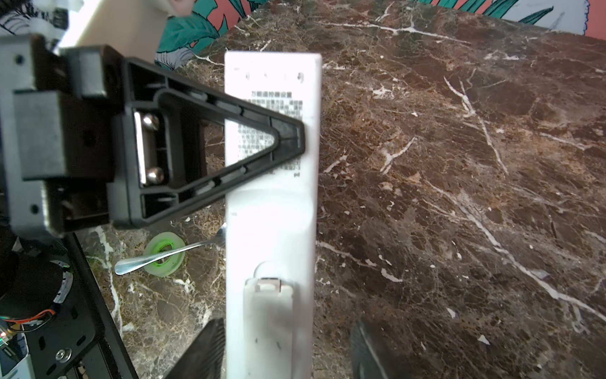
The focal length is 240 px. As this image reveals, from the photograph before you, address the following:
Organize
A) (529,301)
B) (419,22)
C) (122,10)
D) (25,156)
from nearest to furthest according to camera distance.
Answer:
1. (25,156)
2. (122,10)
3. (529,301)
4. (419,22)

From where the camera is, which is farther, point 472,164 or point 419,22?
point 419,22

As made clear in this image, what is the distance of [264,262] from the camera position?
12.1 centimetres

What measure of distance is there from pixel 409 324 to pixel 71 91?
283mm

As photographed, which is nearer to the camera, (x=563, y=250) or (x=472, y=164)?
(x=563, y=250)

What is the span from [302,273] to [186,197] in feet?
0.22

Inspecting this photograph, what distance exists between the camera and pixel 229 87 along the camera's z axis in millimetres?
116

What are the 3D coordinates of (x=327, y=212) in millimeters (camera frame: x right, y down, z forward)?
(29, 28, 297)

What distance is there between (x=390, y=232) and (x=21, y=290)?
0.41 metres

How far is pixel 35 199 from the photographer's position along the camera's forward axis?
0.237 ft

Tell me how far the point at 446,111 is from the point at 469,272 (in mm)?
209

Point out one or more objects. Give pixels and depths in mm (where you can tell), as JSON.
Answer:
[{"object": "green plastic ring", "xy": [156, 267]}, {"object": "metal spoon", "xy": [184, 249], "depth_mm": 285}]

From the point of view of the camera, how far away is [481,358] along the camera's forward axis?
0.21m

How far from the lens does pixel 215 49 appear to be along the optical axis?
520mm

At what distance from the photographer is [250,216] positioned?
120 mm

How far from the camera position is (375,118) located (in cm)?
36.2

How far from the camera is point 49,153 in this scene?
0.07 meters

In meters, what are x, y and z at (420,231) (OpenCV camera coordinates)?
(0.128, 0.044, 0.274)
